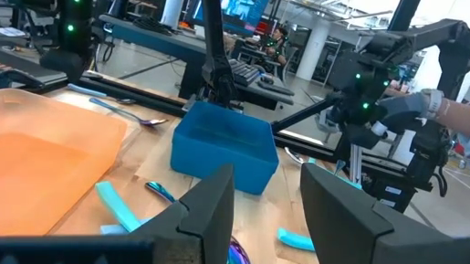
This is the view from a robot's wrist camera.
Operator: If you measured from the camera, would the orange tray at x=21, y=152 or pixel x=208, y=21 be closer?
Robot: The orange tray at x=21, y=152
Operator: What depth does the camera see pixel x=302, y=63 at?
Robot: ~483.7 cm
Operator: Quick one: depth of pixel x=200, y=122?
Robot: ~73.1 cm
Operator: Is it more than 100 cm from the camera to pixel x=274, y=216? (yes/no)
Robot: No
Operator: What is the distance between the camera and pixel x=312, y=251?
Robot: ~41.6 cm
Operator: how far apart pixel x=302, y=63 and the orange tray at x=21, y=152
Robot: ~478.1 cm
